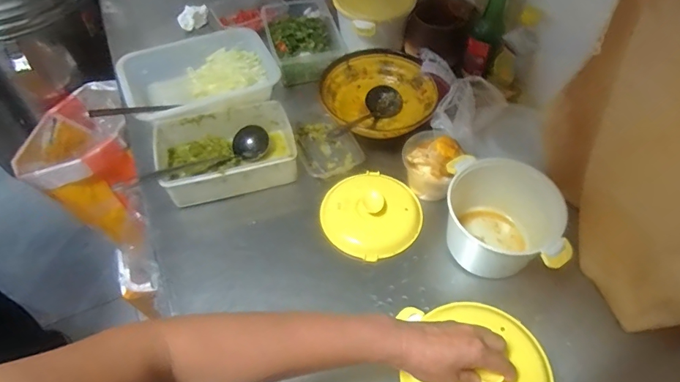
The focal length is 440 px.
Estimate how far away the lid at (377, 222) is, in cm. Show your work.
Edges: (318, 216), (423, 217)
True size ~ 18.1 cm
Size in the image = sqrt((423 - 318)**2 + (217 - 216)**2) = 105 px
Distance from the camera = focal length * true size / size in the image = 440 * 18.1 / 105 = 75.8 cm
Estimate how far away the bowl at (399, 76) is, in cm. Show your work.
Edges: (319, 94), (439, 94)
True size ~ 23.6 cm
Size in the image = 439 - 319 = 120 px
Distance from the camera = focal length * true size / size in the image = 440 * 23.6 / 120 = 86.5 cm
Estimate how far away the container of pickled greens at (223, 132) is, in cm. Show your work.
Edges: (154, 167), (294, 136)
True size ~ 25.7 cm
Size in the image = sqrt((294 - 154)**2 + (167 - 136)**2) = 143 px
Distance from the camera = focal length * true size / size in the image = 440 * 25.7 / 143 = 79.1 cm
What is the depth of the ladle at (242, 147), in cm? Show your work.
Edges: (132, 187), (262, 126)
True size ~ 24.9 cm
Size in the image = sqrt((262 - 132)**2 + (187 - 126)**2) = 144 px
Distance from the camera = focal length * true size / size in the image = 440 * 24.9 / 144 = 76.1 cm
